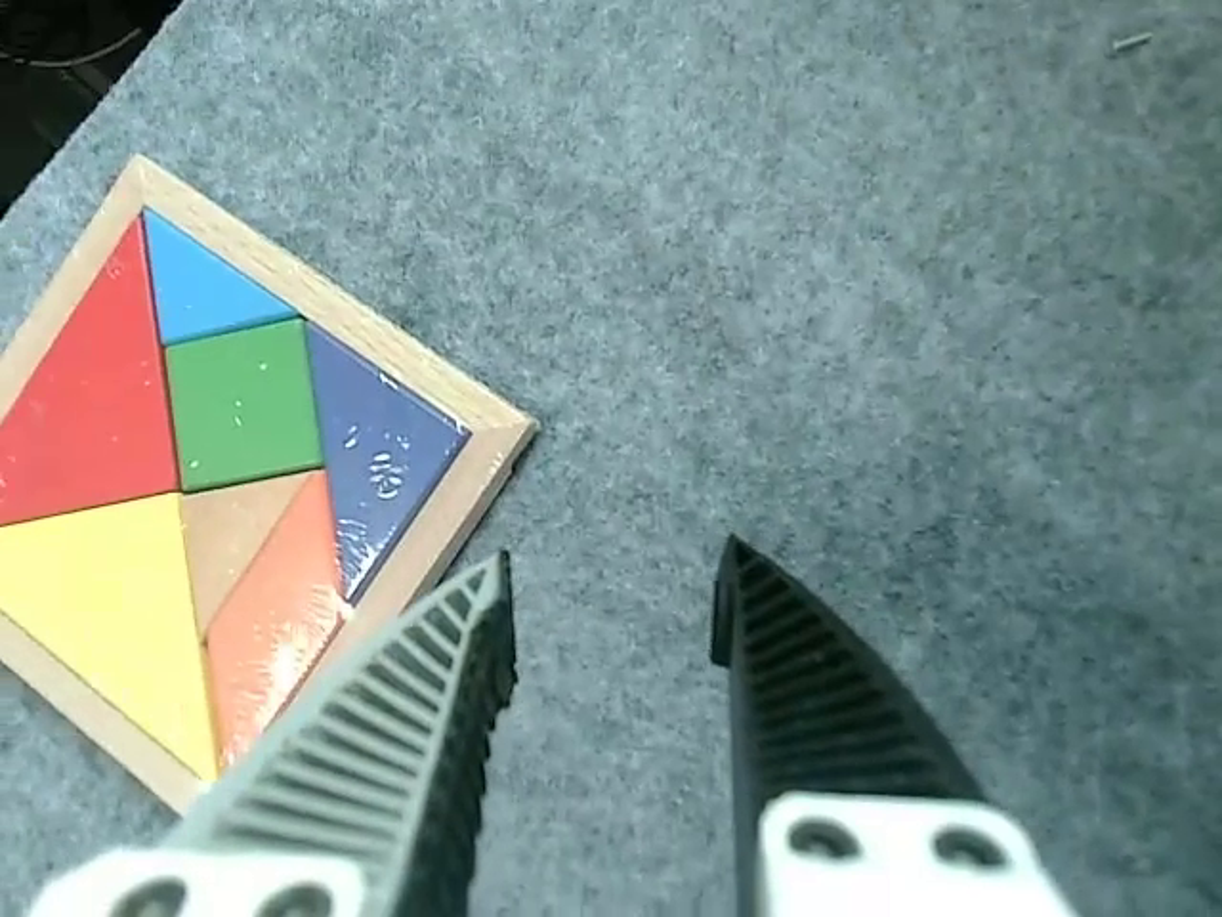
Between the yellow triangle at [96, 583] and the green square at [239, 383], what's the distance?
[A] 122 millimetres
[B] 28 millimetres
[C] 58 millimetres
C

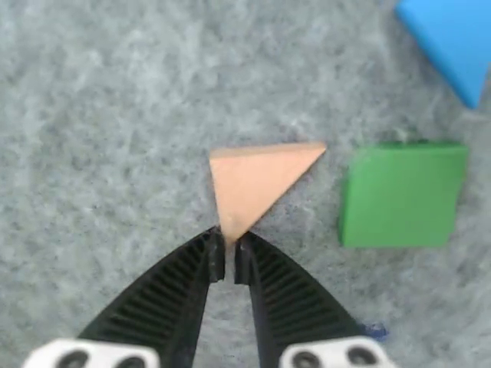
Between the green square at [403, 187] and the tan triangle at [251, 175], what's the distance?
[A] 80 millimetres
[B] 17 millimetres
[C] 29 millimetres
[D] 48 millimetres
D

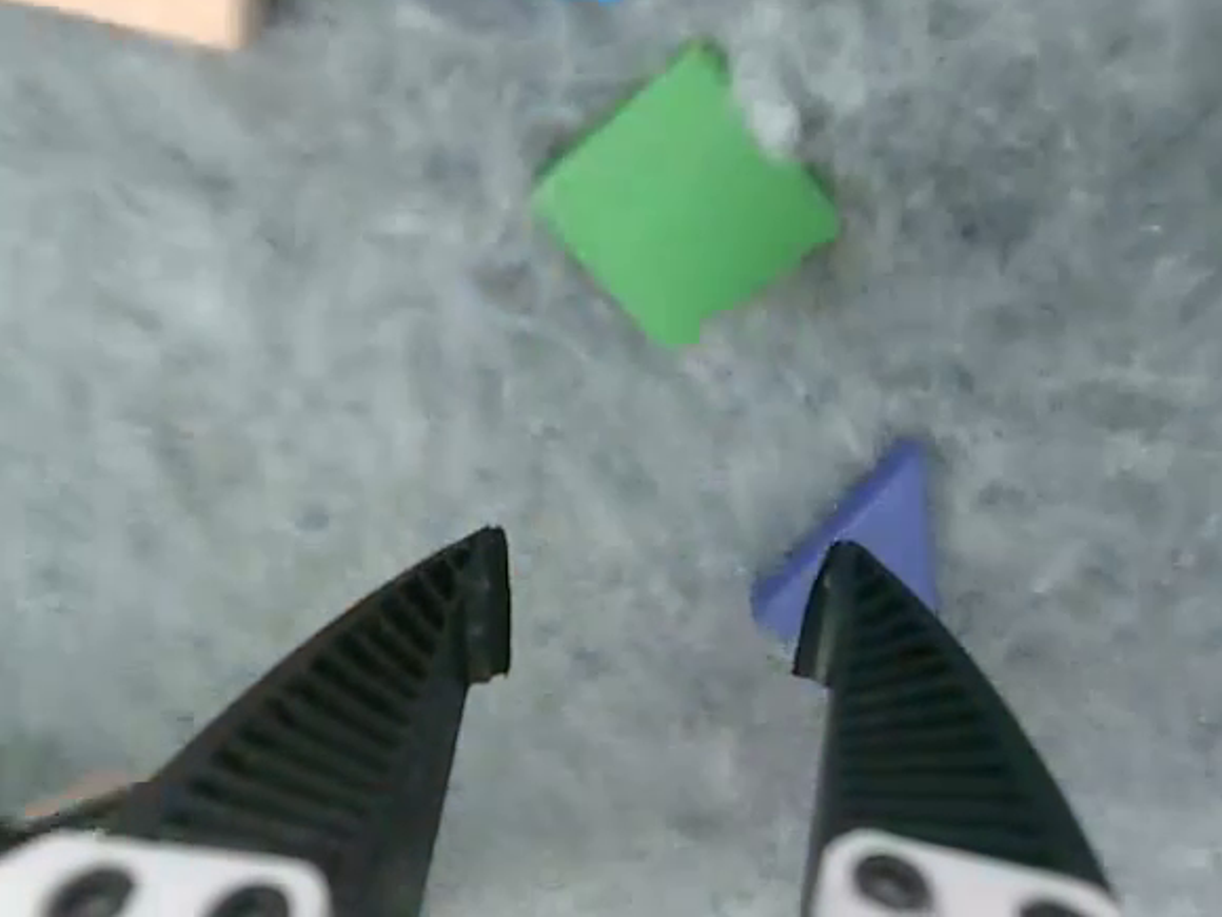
Between the dark blue triangle at [881, 515] and the green square at [671, 201], what's the distance?
[A] 69 millimetres
[B] 37 millimetres
A

